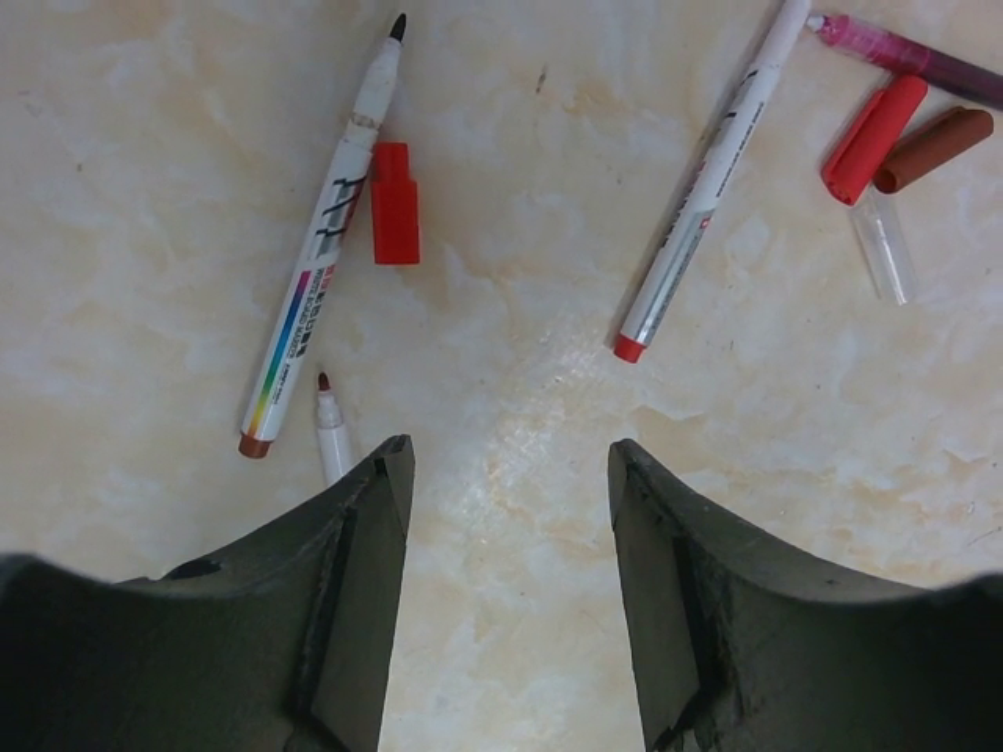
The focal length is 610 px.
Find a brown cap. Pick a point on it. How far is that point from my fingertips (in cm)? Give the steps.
Where the fingertips would meet: at (513, 456), depth ≈ 14.9 cm
Brown cap: at (956, 129), depth ≈ 20.2 cm
Forward = object depth − fingertip depth = 20.2 − 14.9 = 5.3 cm
Right of the fingertips ≈ 14.9 cm
Down from the fingertips ≈ -10.2 cm
Total distance = √(forward² + right² + down²) = √(5.3² + 14.9² + (-10.2)²) = 18.8 cm
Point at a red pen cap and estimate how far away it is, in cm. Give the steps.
Position in the image: (862, 149)
Opposite edges: (854, 122), (890, 147)
Span in pixels = √((890 − 854)² + (147 − 122)²) = 44 px
Actual span ≈ 1.4 cm
Depth = focal length × actual span ÷ span in pixels = 610 × 1.4 ÷ 44 = 19.4 cm
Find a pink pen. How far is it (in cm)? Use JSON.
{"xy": [848, 35], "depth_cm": 18.7}
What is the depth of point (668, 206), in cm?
20.0
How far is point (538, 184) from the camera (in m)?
0.189
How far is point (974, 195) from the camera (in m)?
0.224
